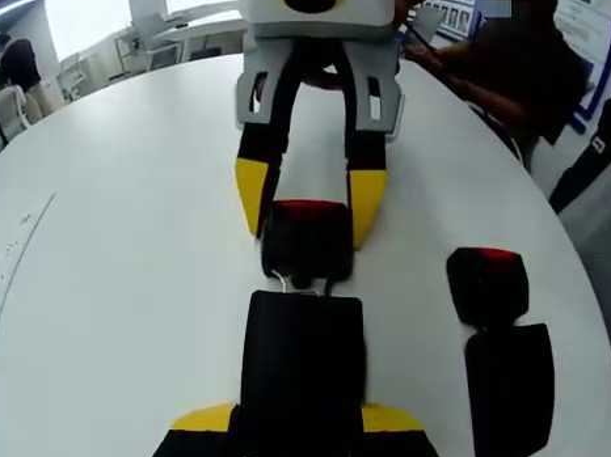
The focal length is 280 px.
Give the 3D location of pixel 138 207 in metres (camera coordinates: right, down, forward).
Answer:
(-0.134, -0.022, 0.196)

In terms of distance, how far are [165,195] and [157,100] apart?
257mm

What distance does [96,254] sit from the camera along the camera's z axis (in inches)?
6.53

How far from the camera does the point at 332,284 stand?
6.08 inches

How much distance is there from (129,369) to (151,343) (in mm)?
21

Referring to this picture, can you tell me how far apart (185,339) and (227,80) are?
39.3cm

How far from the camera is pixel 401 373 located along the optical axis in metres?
0.121

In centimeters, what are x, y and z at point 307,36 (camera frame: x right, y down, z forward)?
(0.3, -11.6, 13.7)

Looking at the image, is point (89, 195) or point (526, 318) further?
point (89, 195)

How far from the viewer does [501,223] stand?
0.643ft

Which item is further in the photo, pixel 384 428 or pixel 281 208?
pixel 281 208

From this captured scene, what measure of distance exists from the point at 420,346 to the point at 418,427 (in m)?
0.063

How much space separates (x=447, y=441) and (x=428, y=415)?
20 mm

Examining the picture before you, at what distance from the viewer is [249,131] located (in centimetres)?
15.6

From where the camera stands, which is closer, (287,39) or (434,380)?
(434,380)

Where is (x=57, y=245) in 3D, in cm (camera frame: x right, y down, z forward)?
(-21.8, 0.4, 17.2)

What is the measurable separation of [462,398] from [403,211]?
0.132 meters

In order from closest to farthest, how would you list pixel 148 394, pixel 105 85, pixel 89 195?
pixel 148 394
pixel 89 195
pixel 105 85

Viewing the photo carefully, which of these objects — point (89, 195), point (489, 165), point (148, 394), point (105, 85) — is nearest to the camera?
point (148, 394)

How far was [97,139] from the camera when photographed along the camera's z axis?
0.291m

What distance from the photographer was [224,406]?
89mm

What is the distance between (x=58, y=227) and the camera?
187 millimetres

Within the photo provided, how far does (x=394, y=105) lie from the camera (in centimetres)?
14.2
